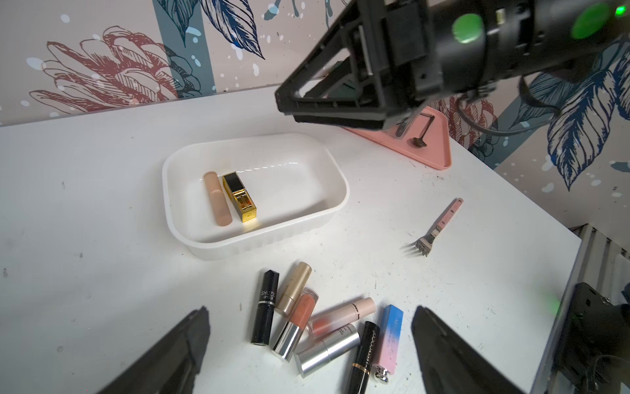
How far forward of the tool tip is the beige lipstick at <217, 198>, along the tool axis, in millimeters? Just the number.
230
gripper to the beige lipstick at <217, 198>: go left or go right?
left
